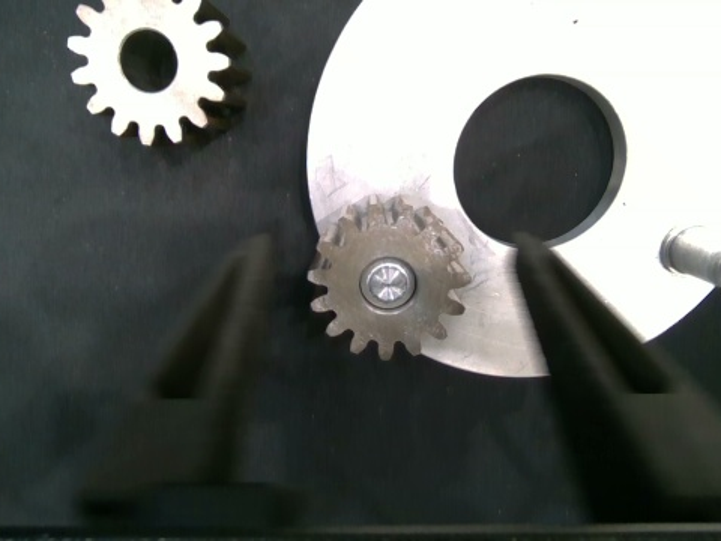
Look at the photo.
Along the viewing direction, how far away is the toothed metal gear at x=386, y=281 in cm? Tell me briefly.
Roughly 12.4 centimetres.
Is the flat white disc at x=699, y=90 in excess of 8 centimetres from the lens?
yes
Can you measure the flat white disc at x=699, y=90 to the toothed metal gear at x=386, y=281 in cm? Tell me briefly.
10.4 centimetres or so.
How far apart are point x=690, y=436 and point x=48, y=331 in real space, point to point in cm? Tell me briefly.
Approximately 18.6 centimetres.
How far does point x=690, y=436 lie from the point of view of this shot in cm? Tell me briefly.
About 7.1 centimetres.
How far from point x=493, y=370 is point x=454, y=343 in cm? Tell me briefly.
Just about 1.6 centimetres.
